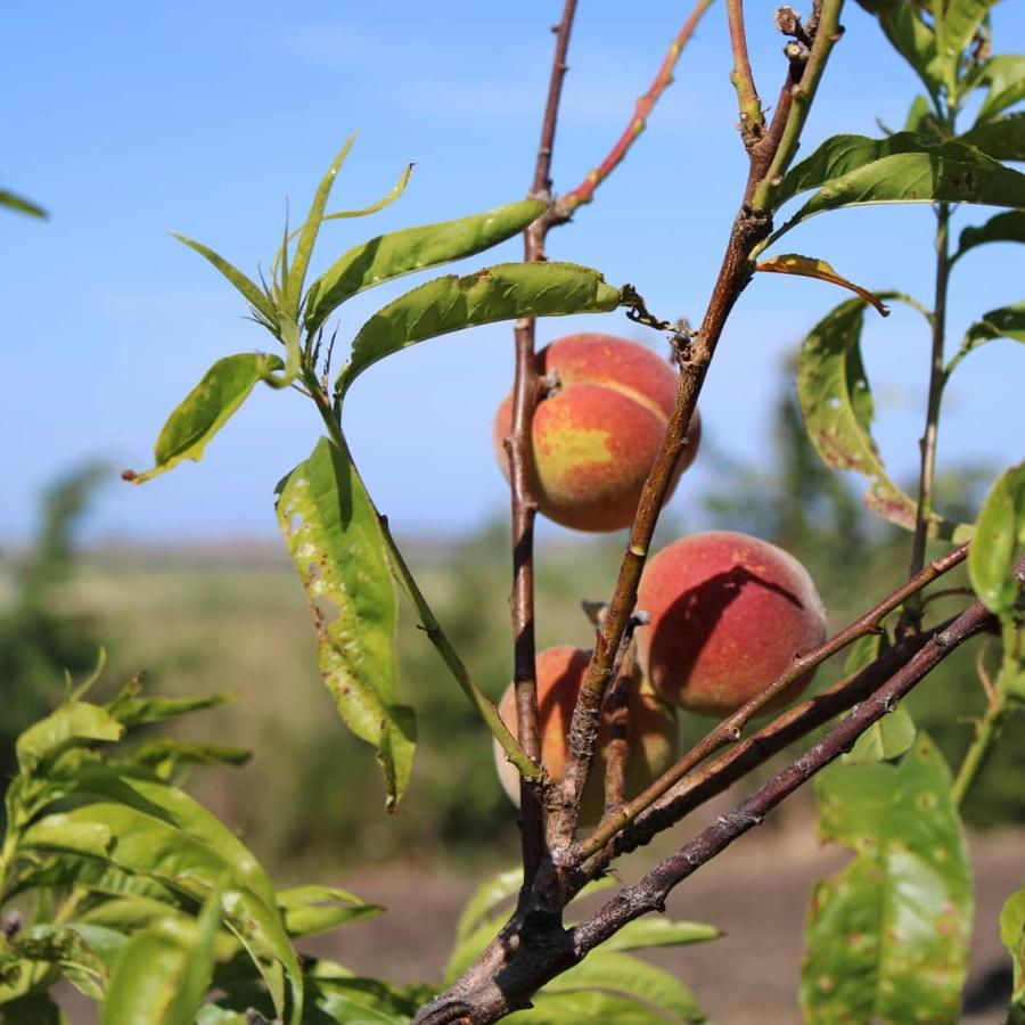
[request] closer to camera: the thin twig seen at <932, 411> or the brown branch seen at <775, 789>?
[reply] The brown branch.
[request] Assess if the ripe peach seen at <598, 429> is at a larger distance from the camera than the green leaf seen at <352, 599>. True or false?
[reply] True.
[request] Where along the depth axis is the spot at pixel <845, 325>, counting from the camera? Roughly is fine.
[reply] 74 centimetres.
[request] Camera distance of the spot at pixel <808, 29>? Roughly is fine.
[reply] 52 centimetres.
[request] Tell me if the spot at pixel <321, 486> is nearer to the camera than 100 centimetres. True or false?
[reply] True.
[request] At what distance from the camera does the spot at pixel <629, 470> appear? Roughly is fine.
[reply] 71 centimetres.
